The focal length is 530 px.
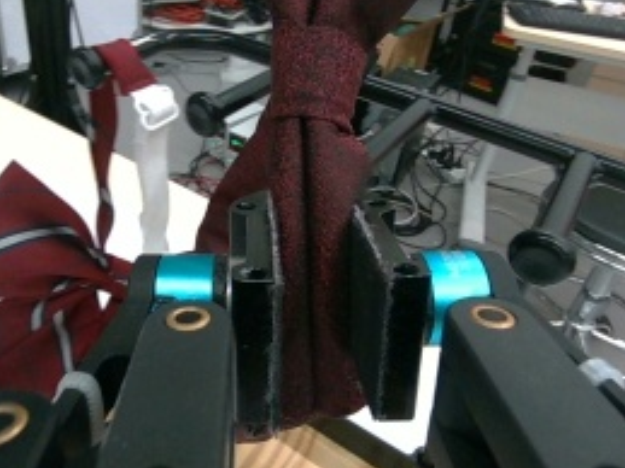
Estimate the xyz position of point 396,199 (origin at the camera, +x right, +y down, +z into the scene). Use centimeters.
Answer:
(26.3, -11.2, 170.4)

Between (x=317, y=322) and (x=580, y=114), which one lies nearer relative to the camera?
(x=317, y=322)

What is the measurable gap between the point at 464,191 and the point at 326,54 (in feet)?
5.634

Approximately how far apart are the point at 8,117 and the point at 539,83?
1.465 metres

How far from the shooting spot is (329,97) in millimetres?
74

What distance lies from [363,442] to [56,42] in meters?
1.247

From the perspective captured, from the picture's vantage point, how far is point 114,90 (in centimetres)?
15.7

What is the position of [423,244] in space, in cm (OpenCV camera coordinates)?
(31.3, 3.0, 155.4)

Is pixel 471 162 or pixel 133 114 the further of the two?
pixel 471 162

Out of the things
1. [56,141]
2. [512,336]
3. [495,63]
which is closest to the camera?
[512,336]

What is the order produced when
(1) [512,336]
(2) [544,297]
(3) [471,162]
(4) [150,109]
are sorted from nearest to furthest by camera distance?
(1) [512,336], (4) [150,109], (2) [544,297], (3) [471,162]

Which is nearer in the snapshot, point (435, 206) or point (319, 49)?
point (319, 49)

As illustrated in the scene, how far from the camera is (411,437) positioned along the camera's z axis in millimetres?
256

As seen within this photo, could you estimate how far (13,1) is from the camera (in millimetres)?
1330

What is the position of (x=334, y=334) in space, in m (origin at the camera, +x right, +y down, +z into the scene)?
(0.003, 0.016, 0.088)

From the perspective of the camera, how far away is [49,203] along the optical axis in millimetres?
196

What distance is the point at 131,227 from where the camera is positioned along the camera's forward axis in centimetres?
38.6

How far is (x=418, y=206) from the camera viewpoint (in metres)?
1.705

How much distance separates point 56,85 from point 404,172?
111.5cm

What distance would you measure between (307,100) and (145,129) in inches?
4.00

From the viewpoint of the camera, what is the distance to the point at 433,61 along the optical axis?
8.356 ft

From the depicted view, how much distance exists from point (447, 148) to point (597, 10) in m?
0.738

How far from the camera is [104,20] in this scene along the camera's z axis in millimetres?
2261
